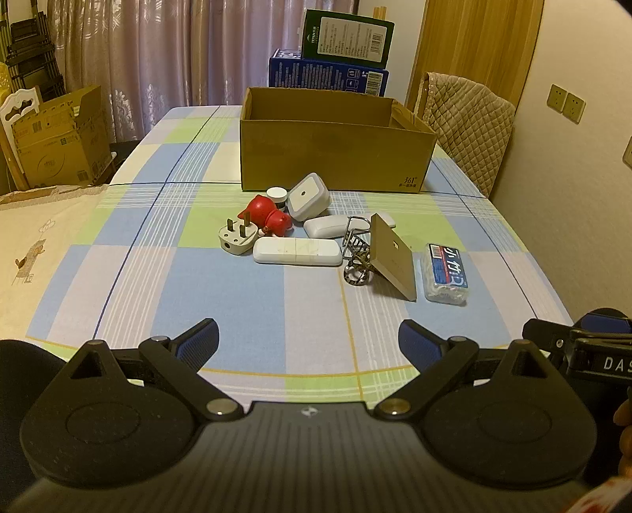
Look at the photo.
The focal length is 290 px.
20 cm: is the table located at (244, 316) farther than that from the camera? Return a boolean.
True
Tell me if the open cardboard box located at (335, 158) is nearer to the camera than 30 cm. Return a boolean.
False
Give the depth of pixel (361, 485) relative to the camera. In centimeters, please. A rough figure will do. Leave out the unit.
4
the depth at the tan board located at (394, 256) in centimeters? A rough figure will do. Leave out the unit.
35
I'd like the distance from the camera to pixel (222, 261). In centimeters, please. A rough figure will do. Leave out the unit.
37
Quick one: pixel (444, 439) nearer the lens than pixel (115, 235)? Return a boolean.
True
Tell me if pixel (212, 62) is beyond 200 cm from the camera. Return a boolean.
False
